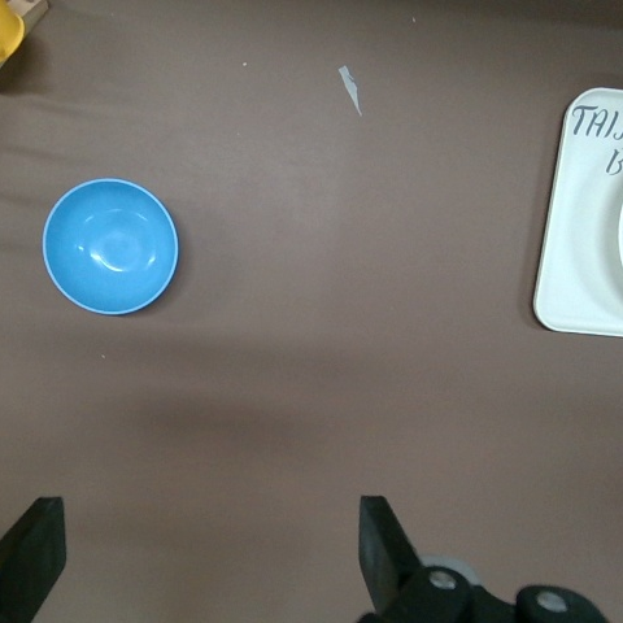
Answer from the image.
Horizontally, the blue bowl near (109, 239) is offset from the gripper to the left.
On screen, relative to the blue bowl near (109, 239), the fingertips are lower.
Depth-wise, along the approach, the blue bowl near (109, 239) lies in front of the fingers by 38.2 cm.
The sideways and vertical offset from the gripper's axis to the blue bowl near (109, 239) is 13.5 cm to the left and 11.2 cm up.
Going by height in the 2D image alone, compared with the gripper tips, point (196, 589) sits lower.
